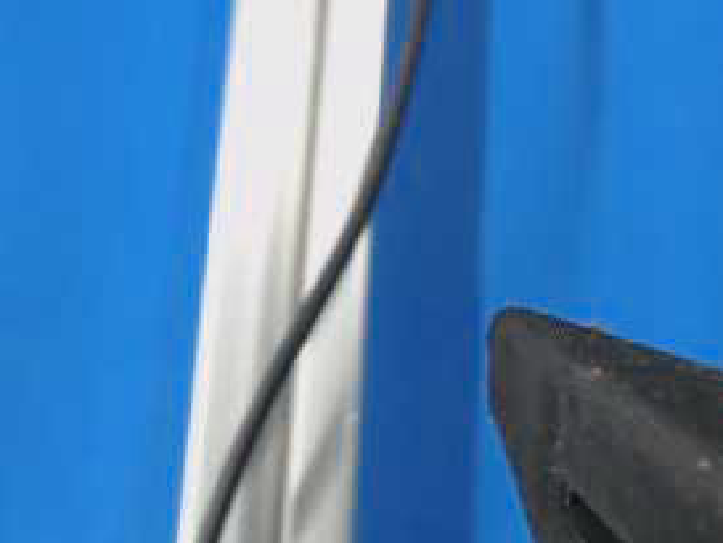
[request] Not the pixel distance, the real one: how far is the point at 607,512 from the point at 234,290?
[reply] About 19.4 cm.
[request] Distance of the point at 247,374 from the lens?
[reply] Around 31.0 cm.
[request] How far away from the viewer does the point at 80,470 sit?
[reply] Close to 32.6 cm.
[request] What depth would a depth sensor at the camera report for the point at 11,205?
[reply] The camera is 34.9 cm from the point at 11,205.
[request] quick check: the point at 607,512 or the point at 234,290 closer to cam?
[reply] It's the point at 607,512.
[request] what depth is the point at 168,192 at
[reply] It's 35.0 cm away.
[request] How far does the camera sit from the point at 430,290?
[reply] The depth is 34.2 cm.
